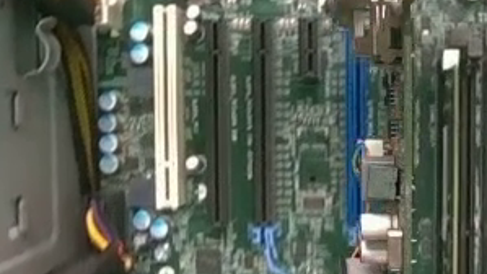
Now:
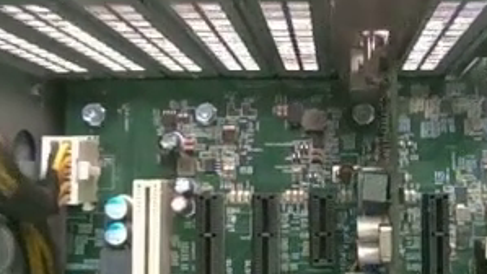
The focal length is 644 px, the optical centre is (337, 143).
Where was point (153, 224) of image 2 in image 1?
[170, 44]
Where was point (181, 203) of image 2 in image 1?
[192, 27]
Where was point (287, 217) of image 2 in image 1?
[281, 41]
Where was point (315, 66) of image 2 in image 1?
out of view
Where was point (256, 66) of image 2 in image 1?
out of view
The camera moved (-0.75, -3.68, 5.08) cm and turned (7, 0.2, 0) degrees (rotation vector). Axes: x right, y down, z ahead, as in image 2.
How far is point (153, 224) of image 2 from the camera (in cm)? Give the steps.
Match in image 1: (170, 44)
Lens distortion: small
Without the rotation = (170, 44) rotated by (-7, -0.2, 0) degrees = (169, 123)
Shift in y = 123 - 224 = -101 px
Pixels from centre = 123 - 143 = -20 px
Depth = (focal length × move down - pixels from centre × move ahead) / shift = (644 × (-3.68) - (-20) × 5.08) / (-101) = (-2369.92 - (-101.6)) / (-101) = -2268.32 / (-101) = 22.5 cm
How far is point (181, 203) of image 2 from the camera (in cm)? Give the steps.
Match in image 1: (192, 27)
Lens distortion: small
Without the rotation = (192, 27) rotated by (-7, -0.2, 0) degrees = (192, 107)
Shift in y = 107 - 203 = -96 px
Pixels from centre = 107 - 143 = -36 px
Depth = (focal length × move down - pixels from centre × move ahead) / shift = (644 × (-3.68) - (-36) × 5.08) / (-96) = (-2369.92 - (-182.88)) / (-96) = -2187.04 / (-96) = 22.8 cm
